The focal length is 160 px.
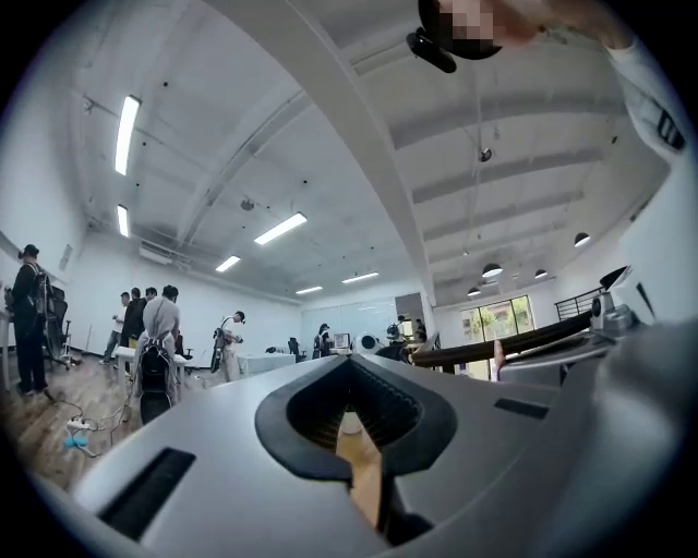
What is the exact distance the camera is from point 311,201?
312.1 centimetres

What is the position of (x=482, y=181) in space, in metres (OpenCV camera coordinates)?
(2.821, -2.035, 2.613)

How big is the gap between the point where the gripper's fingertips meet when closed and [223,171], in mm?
3105

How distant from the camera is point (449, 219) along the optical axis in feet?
12.722

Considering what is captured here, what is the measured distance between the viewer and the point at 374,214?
3.632 metres

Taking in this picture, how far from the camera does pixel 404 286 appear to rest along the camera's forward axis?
18.482 ft

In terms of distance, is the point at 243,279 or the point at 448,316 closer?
the point at 243,279

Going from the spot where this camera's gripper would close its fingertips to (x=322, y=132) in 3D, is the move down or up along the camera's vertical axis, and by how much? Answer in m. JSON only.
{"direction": "up", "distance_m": 2.098}

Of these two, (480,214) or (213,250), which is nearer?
(480,214)

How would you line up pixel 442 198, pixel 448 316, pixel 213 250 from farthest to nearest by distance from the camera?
pixel 448 316 → pixel 213 250 → pixel 442 198

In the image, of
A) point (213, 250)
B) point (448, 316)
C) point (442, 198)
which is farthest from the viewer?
point (448, 316)

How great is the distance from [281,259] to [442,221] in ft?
16.510

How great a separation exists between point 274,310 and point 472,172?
737.4 cm

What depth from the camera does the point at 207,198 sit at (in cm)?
241.9

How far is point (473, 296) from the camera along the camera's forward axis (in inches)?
243.13

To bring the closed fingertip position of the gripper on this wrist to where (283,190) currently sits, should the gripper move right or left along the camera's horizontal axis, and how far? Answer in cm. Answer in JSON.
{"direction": "left", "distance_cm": 124.9}

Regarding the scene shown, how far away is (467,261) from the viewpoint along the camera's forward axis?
562.9 centimetres

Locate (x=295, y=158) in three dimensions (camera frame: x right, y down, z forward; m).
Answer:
(-0.852, -1.886, 2.202)

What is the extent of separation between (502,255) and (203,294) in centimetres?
1103.0

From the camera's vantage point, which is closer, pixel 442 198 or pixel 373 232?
pixel 442 198

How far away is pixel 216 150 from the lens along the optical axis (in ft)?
5.343

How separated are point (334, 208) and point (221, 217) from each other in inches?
102.79

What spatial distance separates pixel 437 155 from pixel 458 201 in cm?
144.5

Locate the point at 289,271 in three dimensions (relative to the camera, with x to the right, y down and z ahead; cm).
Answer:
(-232.6, -22.0, 622.7)

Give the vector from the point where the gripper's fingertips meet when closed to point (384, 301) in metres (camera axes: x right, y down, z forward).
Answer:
(1.260, 0.802, 5.661)

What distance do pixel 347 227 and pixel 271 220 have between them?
1.849 meters

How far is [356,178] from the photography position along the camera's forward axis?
8.809 feet
